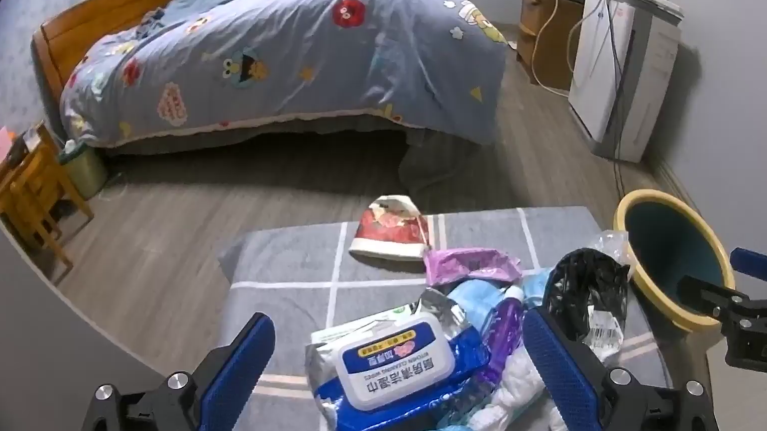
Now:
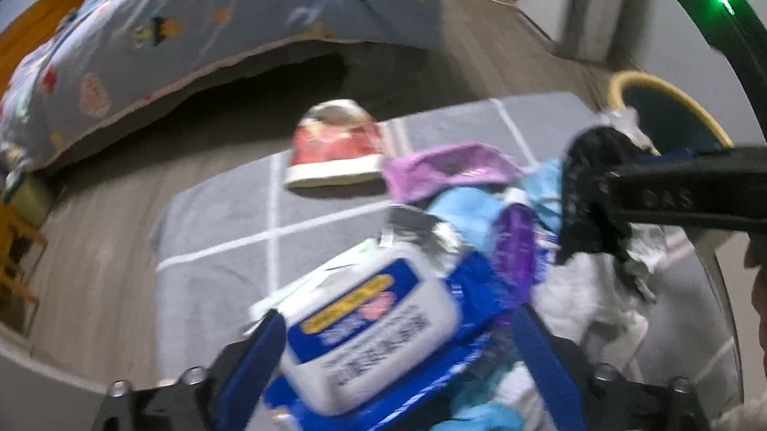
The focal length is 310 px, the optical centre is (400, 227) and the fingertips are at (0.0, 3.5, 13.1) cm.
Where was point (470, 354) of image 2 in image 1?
[456, 390]
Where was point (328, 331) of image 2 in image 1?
[372, 358]
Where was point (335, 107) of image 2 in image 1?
[397, 201]
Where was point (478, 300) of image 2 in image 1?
[468, 358]
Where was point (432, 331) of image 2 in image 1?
[434, 371]
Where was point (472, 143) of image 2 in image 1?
[491, 249]
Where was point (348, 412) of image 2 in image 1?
[372, 409]
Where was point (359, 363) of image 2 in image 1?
[387, 380]
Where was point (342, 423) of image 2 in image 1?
[365, 417]
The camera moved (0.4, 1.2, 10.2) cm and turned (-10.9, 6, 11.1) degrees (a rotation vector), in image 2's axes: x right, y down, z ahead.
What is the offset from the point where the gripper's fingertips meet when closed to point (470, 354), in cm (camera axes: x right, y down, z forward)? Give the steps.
Match in image 1: (456, 390)
Lens distortion: too large to triangulate
Estimated depth ≈ 15.4 cm
Right of the camera ≈ 3.8 cm
Down from the camera ≈ 6.9 cm
Offset = (right, down, depth) − fingertips = (3.8, 6.9, 15.4) − (0.0, 3.5, 13.1) = (3.8, 3.4, 2.3) cm
Between the fingers? no
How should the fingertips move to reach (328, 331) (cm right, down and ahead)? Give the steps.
Match in image 1: (372, 358)
Lens distortion: too large to triangulate
Estimated depth ≈ 14.8 cm
Right of the camera ≈ -3.6 cm
Down from the camera ≈ 5.3 cm
Offset = (right, down, depth) − fingertips = (-3.6, 5.3, 14.8) − (0.0, 3.5, 13.1) = (-3.6, 1.8, 1.7) cm
Between the fingers? no
